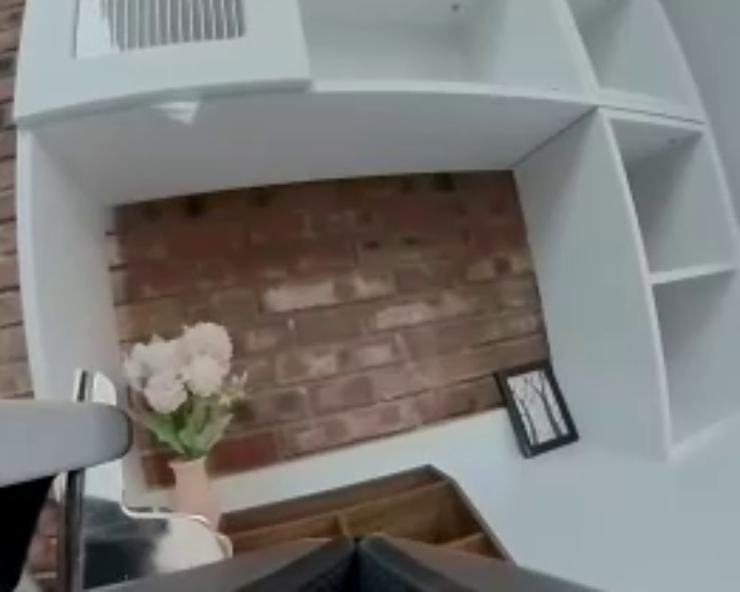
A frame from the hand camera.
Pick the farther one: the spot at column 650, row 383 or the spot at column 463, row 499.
spot at column 650, row 383
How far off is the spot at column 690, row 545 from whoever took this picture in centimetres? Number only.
31.3
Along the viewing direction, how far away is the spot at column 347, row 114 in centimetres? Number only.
49.6
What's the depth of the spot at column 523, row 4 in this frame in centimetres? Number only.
62.3
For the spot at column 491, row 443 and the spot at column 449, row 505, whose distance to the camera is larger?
spot at column 491, row 443
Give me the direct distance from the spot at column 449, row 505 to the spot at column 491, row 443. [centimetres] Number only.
39.2
